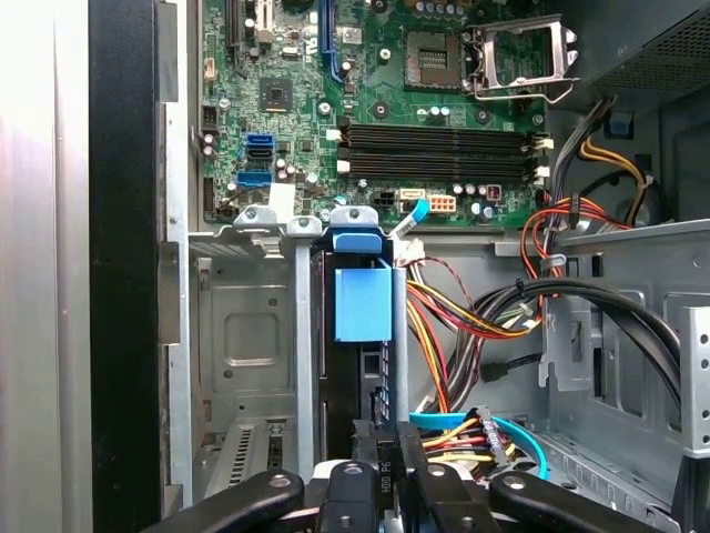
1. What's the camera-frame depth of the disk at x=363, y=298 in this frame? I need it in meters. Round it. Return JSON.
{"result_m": 0.16}
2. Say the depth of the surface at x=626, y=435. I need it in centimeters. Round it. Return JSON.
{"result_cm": 25}
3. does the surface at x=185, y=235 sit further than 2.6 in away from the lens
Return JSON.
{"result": true}
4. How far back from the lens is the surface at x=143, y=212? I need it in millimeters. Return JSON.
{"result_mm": 131}
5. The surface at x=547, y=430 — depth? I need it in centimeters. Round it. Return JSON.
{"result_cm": 33}
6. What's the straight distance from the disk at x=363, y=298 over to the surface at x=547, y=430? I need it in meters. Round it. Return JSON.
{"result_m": 0.25}
